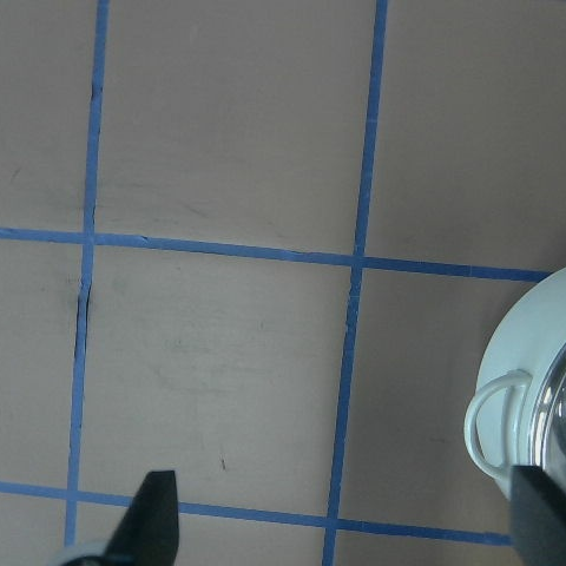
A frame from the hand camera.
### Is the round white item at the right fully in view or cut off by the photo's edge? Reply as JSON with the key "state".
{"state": "cut off"}

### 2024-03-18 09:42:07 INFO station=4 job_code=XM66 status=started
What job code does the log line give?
The job code is XM66.

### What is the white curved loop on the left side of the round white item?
It is a handle.

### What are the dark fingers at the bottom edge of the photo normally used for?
Gripping objects

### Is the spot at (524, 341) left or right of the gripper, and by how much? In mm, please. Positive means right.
150

